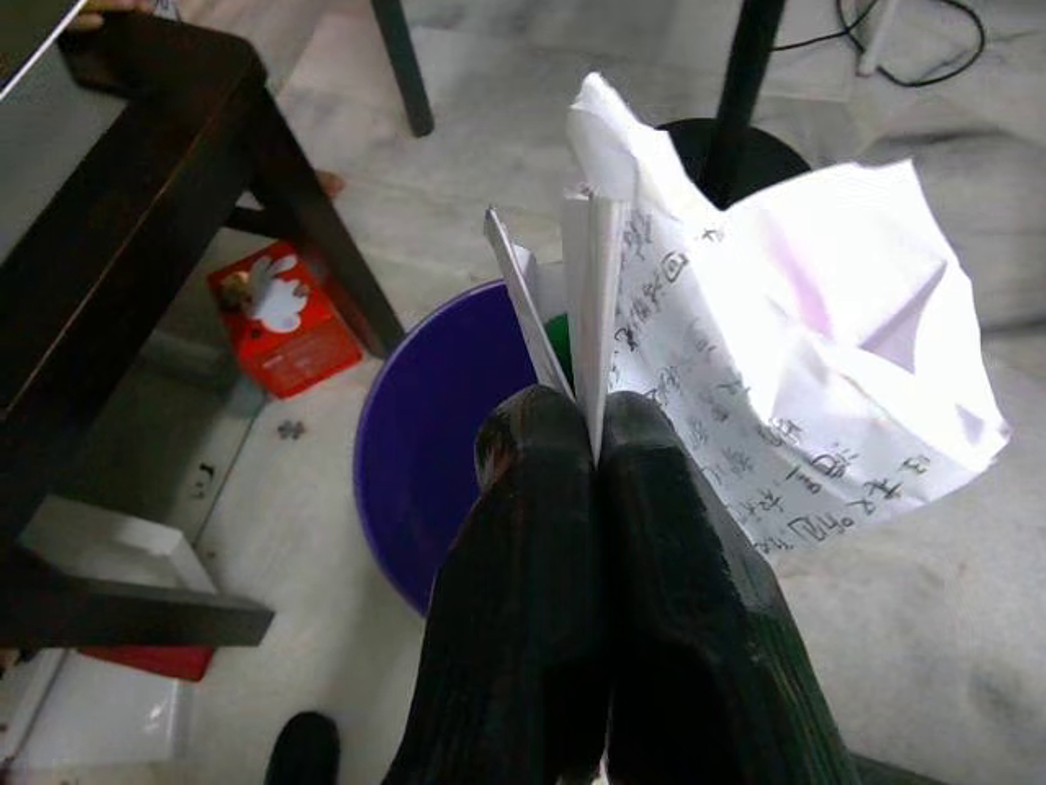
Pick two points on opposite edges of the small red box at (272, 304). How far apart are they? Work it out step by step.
True size ≈ 16.1 cm
Edges: (248, 256), (313, 383)
Size in the image = √((313 − 248)² + (383 − 256)²) = 143 px
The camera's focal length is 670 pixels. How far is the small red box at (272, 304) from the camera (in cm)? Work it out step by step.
Depth = focal length × true size / size in the image = 670 × 16.1 / 143 = 75.4 cm
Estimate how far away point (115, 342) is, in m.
0.399
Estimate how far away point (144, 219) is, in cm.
38.1
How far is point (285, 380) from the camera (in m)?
0.777
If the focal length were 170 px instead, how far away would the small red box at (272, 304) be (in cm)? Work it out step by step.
Depth = focal length × true size / size in the image = 170 × 16.1 / 143 = 19.1 cm
